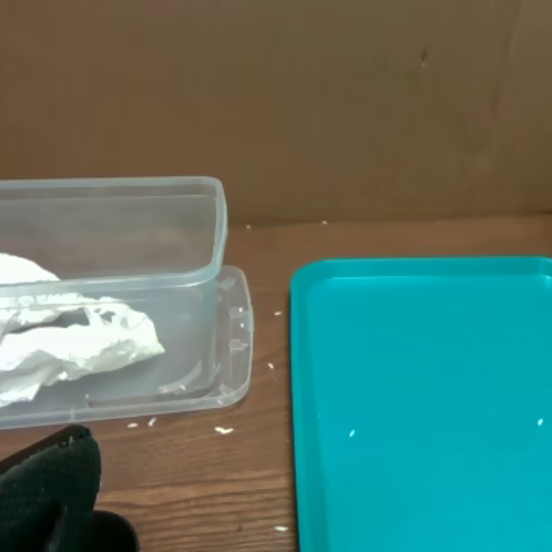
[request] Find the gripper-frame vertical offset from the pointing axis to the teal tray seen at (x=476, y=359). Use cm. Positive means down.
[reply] 16.0
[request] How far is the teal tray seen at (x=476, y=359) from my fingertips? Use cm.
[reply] 32.1
